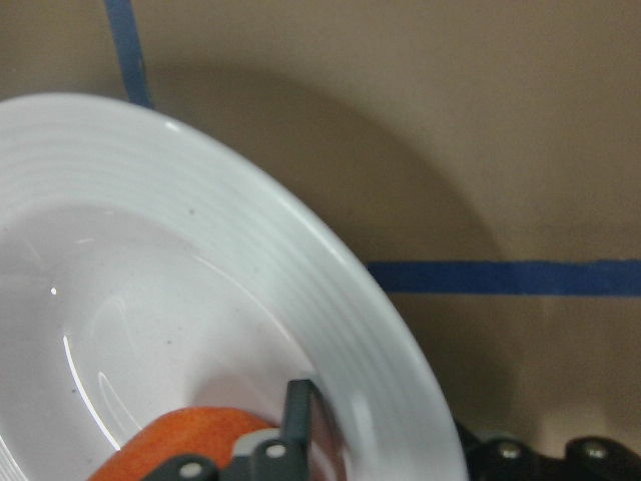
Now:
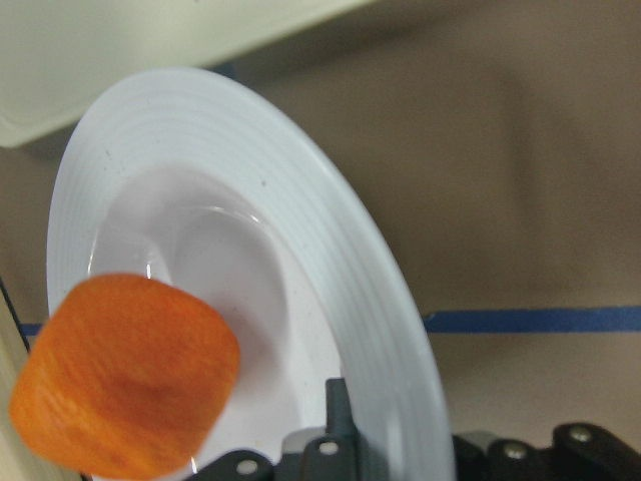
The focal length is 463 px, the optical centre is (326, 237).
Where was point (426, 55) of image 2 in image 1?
out of view
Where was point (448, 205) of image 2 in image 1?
[385, 68]
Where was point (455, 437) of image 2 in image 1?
on the gripper
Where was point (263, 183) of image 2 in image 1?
moved
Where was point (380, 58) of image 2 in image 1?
out of view
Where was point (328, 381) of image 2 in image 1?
moved
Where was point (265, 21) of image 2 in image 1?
out of view
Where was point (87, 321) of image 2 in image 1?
out of view
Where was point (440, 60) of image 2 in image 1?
out of view
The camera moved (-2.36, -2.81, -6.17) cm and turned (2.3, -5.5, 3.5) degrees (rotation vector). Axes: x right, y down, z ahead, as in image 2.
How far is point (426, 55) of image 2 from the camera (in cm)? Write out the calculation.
Same point in image 1: out of view, so can't triangulate
Depth ≈ 16.9 cm
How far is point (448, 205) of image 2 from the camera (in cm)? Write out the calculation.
Same point in image 1: (385, 68)
Lens distortion: small
With the camera's turn undone = (385, 68) rotated by (-2.3, 5.5, -3.5) degrees = (420, 82)
Disparity in y = 82 - 205 = -123 px
Pixels from centre = 82 - 237 = -155 px
Depth = (focal length * move down - pixels from centre * move ahead) / disparity = (463 * (-2.81) - (-155) * (-6.17)) / (-123) = (-1301.03 - 956.35) / (-123) = -2257.38 / (-123) = 18.4 cm
